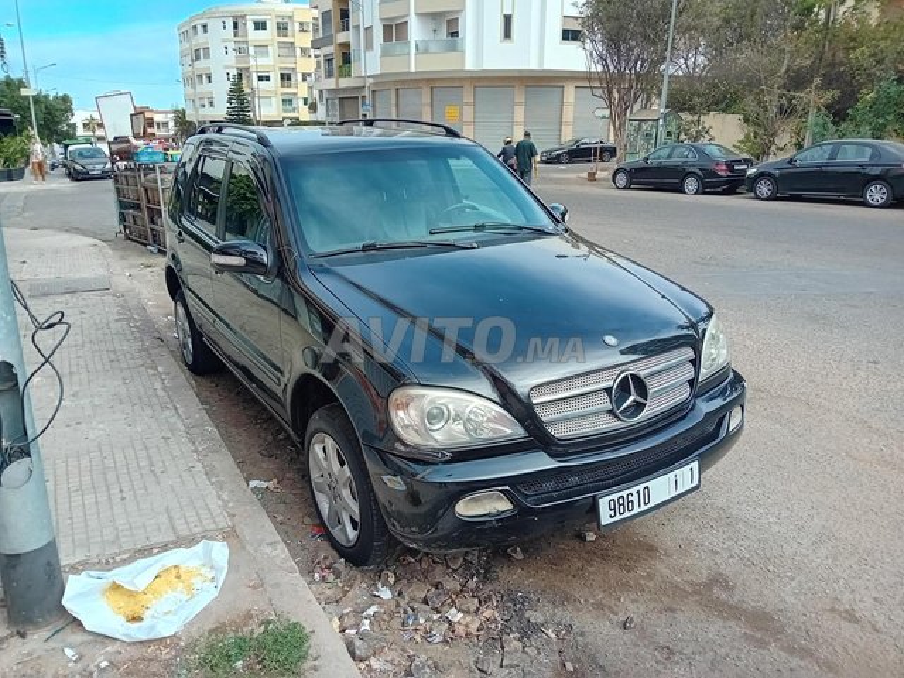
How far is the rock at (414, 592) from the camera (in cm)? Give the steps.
Opposite edges: (403, 590), (428, 590)
Actual size: about 10.7 cm
Apparent size = 428 - 403 = 25 px
Focal length: about 710 px
Distance = focal length * actual size / apparent size = 710 * 10.7 / 25 = 303.9 cm
